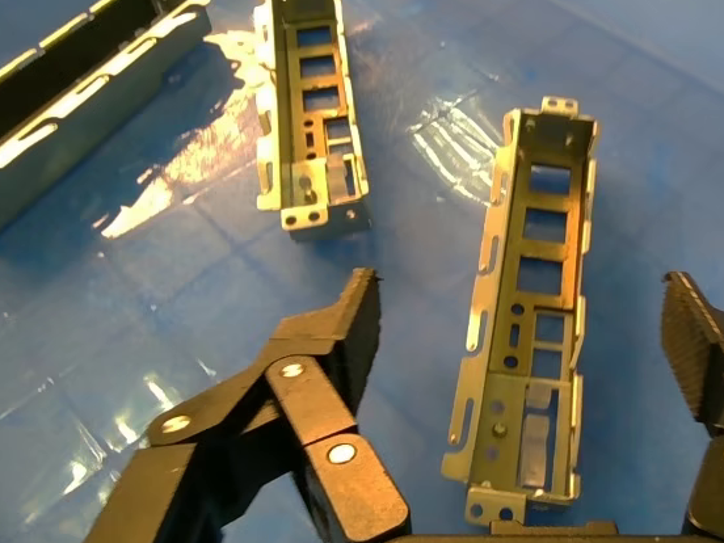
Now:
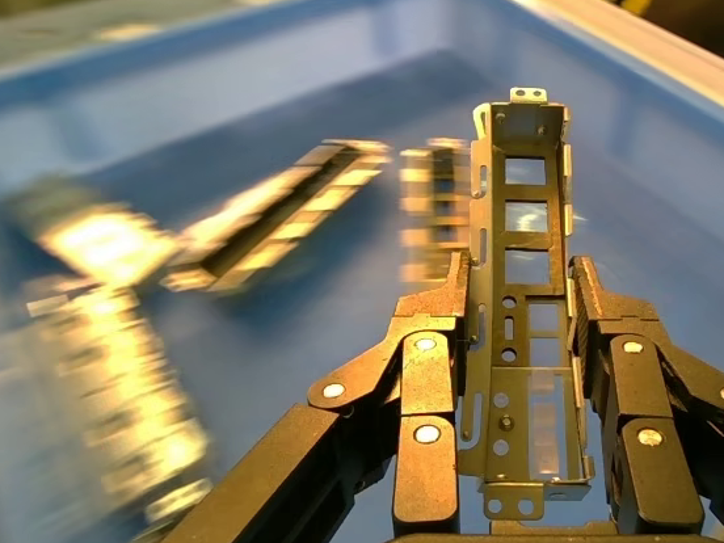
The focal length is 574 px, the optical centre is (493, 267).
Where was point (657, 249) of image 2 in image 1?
[613, 98]
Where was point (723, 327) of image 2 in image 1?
[712, 189]
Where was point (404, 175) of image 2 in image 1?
[252, 28]
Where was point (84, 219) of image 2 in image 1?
out of view
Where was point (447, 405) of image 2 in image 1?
on the gripper
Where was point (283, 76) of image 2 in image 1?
out of view
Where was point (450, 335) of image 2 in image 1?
on the gripper
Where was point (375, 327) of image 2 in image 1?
[216, 240]
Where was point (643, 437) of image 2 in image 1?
on the gripper
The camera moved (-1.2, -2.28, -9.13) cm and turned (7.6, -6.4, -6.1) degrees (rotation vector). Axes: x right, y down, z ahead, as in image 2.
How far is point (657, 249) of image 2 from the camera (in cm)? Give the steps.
Match in image 1: (613, 98)
Lens distortion: small
With the camera's turn undone = (613, 98) rotated by (-7.6, 6.4, 6.1) degrees = (691, 191)
Parallax in y = 191 − 249 = -58 px
Pixels from centre = 191 − 267 = -76 px
Depth = (focal length × move down − pixels from centre × move ahead) / parallax = (574 × (-2.28) − (-76) × (-9.13)) / (-58) = (-1308.72 − 693.88) / (-58) = -2002.6 / (-58) = 34.5 cm
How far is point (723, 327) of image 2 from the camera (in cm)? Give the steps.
Match in image 1: (712, 189)
Lens distortion: small
With the camera's turn undone = (712, 189) rotated by (-7.6, 6.4, 6.1) degrees = (791, 292)
Parallax in x = 791 − 723 = 68 px
Pixels from centre = 791 − 493 = 298 px
Depth = (focal length × move right − pixels from centre × move ahead) / parallax = (574 × (-1.2) − 298 × (-9.13)) / 68 = (-688.8 − (-2720.74)) / 68 = 2031.94 / 68 = 29.9 cm
